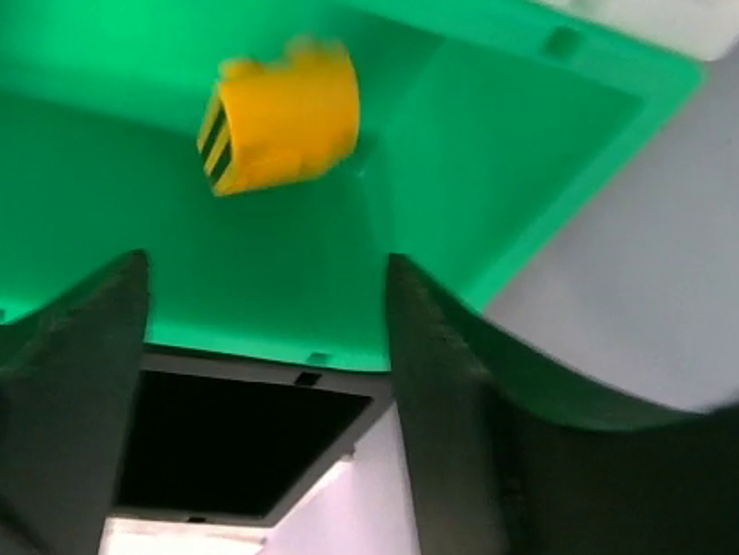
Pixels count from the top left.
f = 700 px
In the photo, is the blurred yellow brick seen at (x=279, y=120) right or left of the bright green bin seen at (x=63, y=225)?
Right.

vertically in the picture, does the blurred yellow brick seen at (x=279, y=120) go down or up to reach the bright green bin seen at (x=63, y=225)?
Down.

